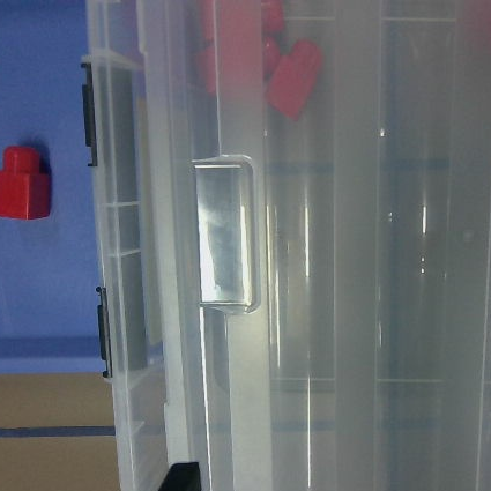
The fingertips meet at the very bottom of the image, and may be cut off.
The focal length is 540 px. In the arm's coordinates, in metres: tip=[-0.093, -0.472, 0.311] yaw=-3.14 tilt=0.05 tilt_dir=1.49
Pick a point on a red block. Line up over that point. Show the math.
Red block: at (20, 184)
Where the gripper would land: (337, 288)
Error right in the picture ≈ -0.252 m
Error up in the picture ≈ 0.094 m
Picture right, in the arm's axes = (cos(yaw), sin(yaw)) = (cos(-3.14), sin(-3.14)) = (-1.000, -0.002)
Picture up, in the arm's axes = (-sin(yaw), cos(yaw)) = (0.002, -1.000)
Move = error right × picture right + error up × picture up = -0.252 × (-1.000, -0.002) + 0.094 × (0.002, -1.000) = (0.252, -0.093) m
New position = tip + move = (-0.093, -0.472) + (0.252, -0.093) = (0.159, -0.565) m
Distance to move = √(0.252² + (-0.093)²) = 0.269 m
Already lined up (within 0.02 m)? 0.269 ≥ 0.02, so no
